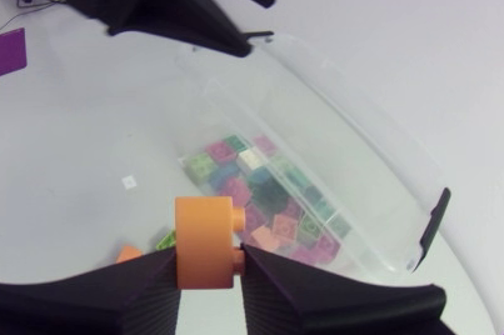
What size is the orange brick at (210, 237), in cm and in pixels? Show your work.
True size: about 3.1 cm
Endpoints: (210, 196), (210, 289)
Size in the image = 289 - 196 = 93 px
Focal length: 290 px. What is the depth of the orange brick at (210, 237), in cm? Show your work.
Distance = focal length * true size / size in the image = 290 * 3.1 / 93 = 9.7 cm
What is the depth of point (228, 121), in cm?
22.3
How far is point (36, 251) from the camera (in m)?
0.273
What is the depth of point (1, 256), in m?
0.256
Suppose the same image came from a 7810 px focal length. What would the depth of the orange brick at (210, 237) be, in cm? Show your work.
Distance = focal length * true size / size in the image = 7810 * 3.1 / 93 = 260.3 cm
